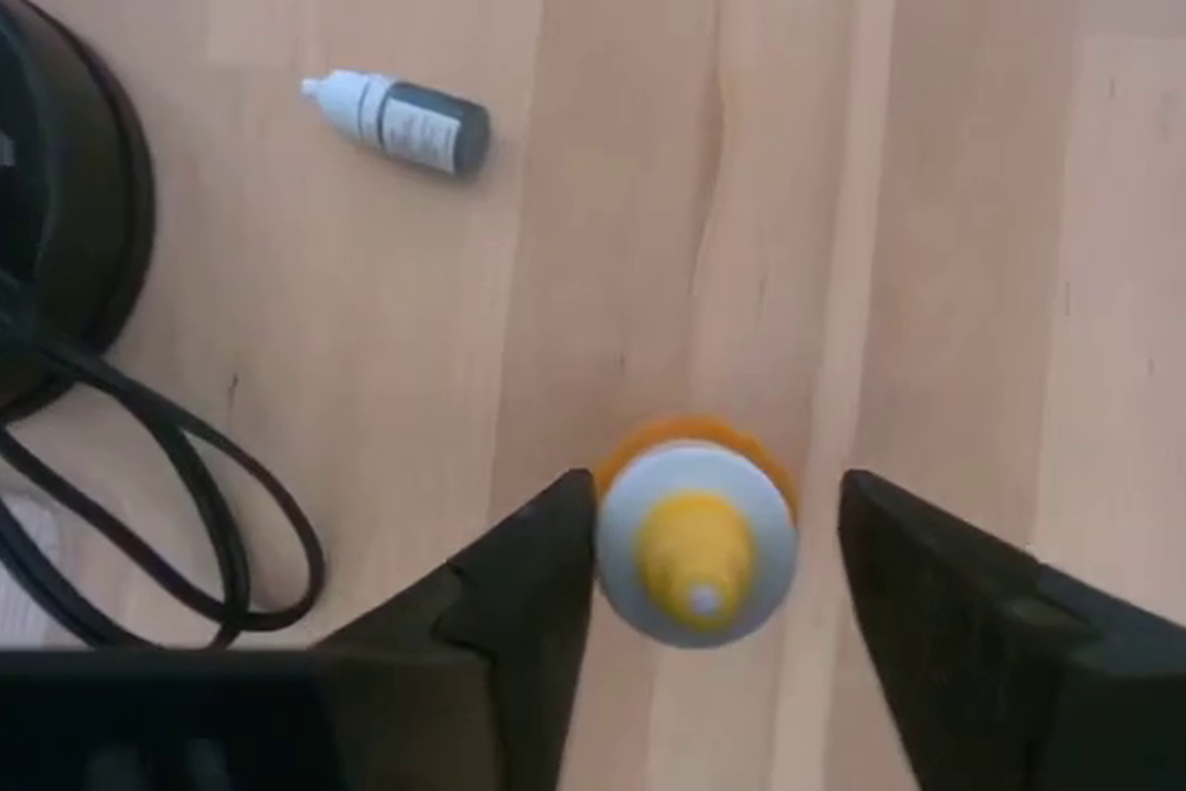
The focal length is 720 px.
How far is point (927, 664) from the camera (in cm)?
7.9
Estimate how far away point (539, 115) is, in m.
0.19
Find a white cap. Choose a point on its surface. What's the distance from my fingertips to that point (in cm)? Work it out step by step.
Where the fingertips would meet: at (702, 516), depth ≈ 10.9 cm
White cap: at (348, 91), depth ≈ 17.8 cm
Forward = object depth - fingertip depth = 17.8 - 10.9 = 6.9 cm
Right of the fingertips ≈ -8.2 cm
Down from the fingertips ≈ -9.5 cm
Distance = √(forward² + right² + down²) = √(6.9² + (-8.2)² + (-9.5)²) = 14.3 cm
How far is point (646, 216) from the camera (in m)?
0.19
